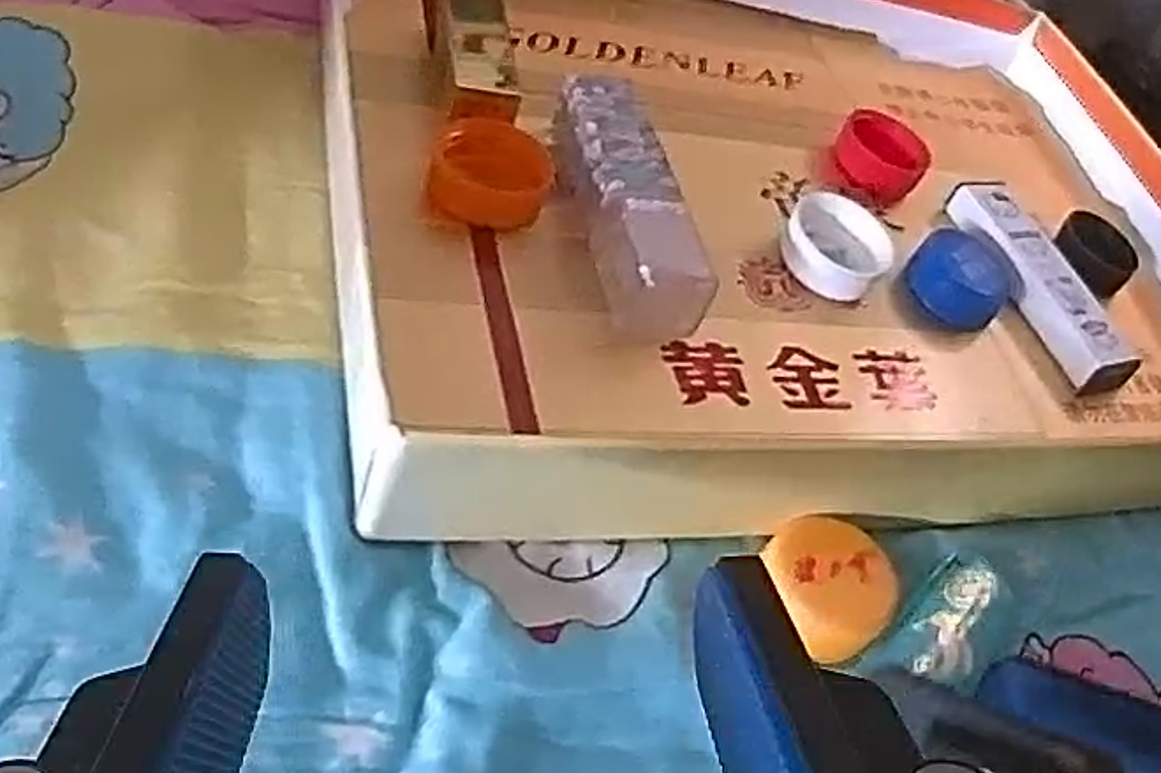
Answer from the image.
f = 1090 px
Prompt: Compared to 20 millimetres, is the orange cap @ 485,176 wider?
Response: yes

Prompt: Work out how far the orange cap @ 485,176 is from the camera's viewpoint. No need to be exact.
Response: 273 millimetres

